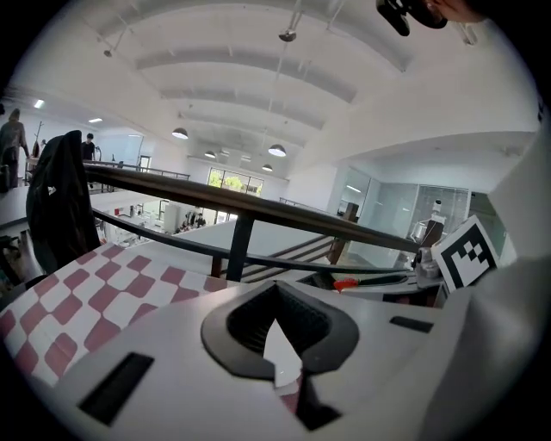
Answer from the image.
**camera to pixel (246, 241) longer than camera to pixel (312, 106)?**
no

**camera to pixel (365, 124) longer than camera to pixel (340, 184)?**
no

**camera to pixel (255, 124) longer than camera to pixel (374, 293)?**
yes

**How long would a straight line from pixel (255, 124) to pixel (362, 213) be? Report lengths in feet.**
14.6

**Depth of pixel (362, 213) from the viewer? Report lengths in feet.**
10.7

